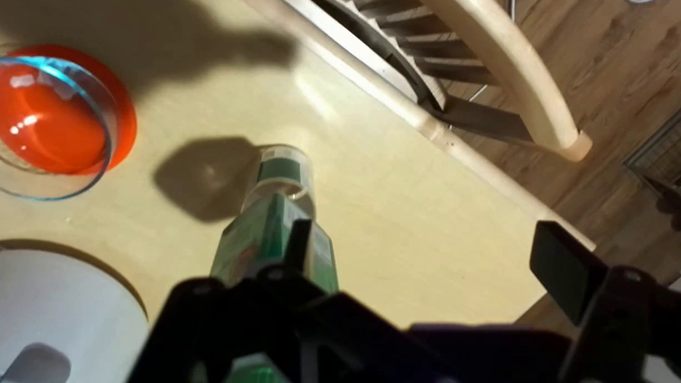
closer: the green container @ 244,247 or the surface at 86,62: green container @ 244,247
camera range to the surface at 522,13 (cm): 124.7
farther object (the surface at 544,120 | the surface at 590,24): surface at 590,24
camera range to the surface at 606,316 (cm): 9.0
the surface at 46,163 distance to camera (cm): 49.0
